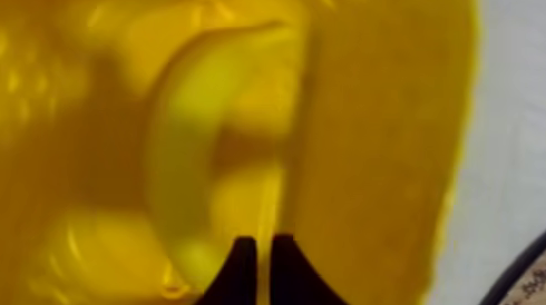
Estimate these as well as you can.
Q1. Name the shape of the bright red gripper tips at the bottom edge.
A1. They're black, not red, and pointed.

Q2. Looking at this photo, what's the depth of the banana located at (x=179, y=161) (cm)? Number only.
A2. 22.4

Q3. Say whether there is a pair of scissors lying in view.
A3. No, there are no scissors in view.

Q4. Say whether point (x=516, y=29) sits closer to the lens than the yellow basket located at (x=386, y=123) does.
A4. no

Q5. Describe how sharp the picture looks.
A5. The picture is blurry, with soft edges on most things.

